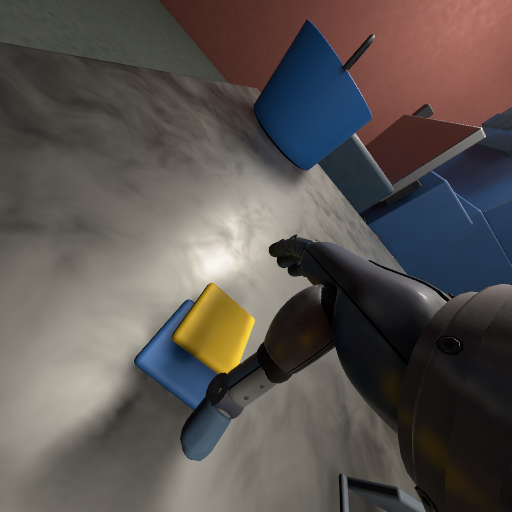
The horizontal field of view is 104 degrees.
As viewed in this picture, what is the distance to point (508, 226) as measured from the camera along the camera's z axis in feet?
6.431

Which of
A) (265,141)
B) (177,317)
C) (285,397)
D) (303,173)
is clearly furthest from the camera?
(303,173)

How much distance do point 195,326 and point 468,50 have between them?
16.159 ft

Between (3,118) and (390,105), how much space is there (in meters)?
4.633

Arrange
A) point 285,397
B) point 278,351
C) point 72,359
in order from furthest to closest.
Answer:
1. point 285,397
2. point 72,359
3. point 278,351

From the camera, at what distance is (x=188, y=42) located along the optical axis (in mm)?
3254

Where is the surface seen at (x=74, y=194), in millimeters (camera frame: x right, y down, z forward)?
(-145, -49, 159)

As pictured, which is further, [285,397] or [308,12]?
[308,12]

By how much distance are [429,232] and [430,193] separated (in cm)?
37.2

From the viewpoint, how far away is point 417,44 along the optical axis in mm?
2840

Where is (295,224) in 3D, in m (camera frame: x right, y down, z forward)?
(0.085, -0.068, 0.425)

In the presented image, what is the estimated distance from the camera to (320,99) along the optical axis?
498 mm

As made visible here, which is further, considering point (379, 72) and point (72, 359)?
point (379, 72)

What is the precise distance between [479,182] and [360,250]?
2.703m

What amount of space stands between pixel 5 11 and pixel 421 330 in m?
2.478

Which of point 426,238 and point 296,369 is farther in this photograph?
point 426,238

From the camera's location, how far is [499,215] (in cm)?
192.6

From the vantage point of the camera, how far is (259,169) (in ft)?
1.435

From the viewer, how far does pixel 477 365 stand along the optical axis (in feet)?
0.107

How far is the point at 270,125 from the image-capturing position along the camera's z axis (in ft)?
1.883

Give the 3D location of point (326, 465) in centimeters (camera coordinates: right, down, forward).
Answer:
(6.9, 20.5, 19.4)

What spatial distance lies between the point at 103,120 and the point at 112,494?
30.5 centimetres

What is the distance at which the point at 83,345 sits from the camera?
121 millimetres
